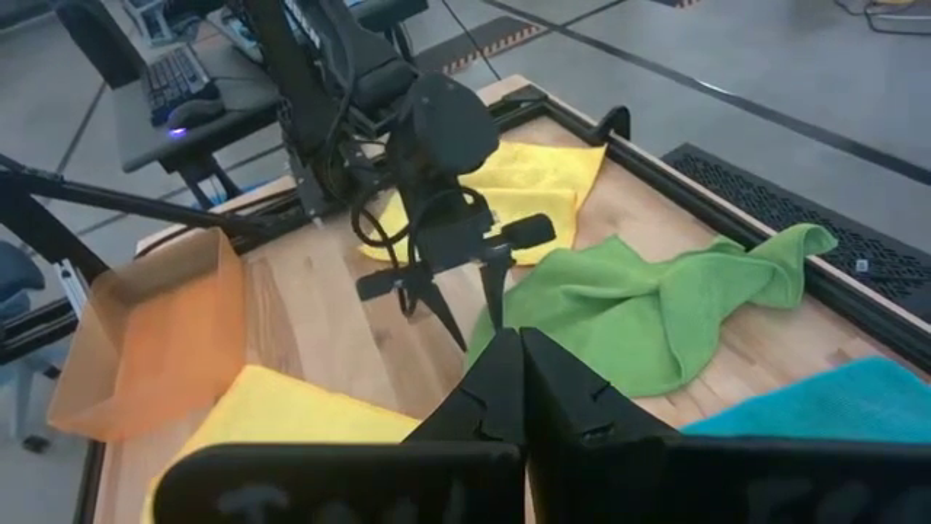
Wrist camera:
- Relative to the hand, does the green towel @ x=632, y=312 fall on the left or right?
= right
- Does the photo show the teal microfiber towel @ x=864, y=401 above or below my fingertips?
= below
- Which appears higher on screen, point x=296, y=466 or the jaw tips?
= the jaw tips
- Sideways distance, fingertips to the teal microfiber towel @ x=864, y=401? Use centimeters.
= right by 30.7
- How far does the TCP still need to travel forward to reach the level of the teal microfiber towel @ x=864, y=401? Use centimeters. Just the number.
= 21.8
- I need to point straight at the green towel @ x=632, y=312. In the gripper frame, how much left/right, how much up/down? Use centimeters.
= right by 14.9 / down by 14.9
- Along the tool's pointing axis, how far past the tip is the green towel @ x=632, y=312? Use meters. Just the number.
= 0.321
